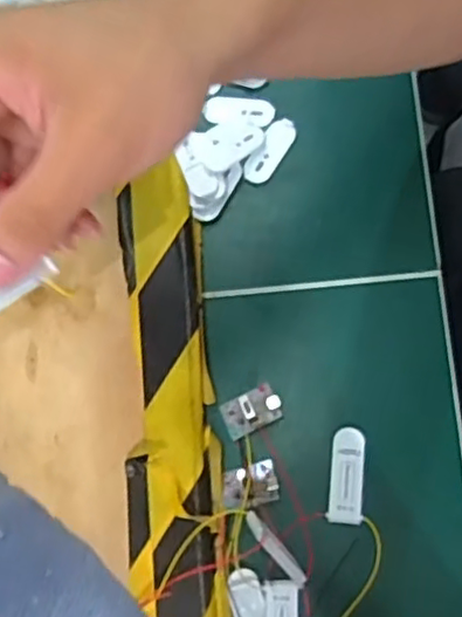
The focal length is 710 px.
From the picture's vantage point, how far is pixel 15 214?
224 mm

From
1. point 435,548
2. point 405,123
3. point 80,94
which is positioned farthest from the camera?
point 405,123

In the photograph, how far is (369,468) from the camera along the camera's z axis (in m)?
0.444

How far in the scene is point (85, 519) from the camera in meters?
0.446

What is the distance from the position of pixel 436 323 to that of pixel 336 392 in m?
0.082

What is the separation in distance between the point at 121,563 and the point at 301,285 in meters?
0.208

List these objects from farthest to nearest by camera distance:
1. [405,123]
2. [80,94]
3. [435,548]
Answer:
[405,123] → [435,548] → [80,94]

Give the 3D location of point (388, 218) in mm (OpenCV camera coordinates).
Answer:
(110, -62, 484)

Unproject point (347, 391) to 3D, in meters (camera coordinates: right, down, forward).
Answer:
(0.076, 0.054, 0.455)

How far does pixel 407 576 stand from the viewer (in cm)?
42.7

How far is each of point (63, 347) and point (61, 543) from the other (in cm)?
24.4

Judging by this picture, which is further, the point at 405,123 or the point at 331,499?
the point at 405,123

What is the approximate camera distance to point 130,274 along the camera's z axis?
46.8cm

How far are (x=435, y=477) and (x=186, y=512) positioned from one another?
15.8 centimetres

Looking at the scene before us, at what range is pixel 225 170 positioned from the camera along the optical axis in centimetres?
48.4

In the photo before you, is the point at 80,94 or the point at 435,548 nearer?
the point at 80,94

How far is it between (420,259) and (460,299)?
123 mm

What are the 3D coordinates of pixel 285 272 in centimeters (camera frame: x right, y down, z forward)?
(3.7, -2.4, 47.3)

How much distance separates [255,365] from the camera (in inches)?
18.17

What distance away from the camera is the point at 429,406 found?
451mm

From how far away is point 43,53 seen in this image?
224 mm

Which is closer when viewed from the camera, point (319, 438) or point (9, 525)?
point (9, 525)

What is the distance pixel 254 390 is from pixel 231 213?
0.404 ft
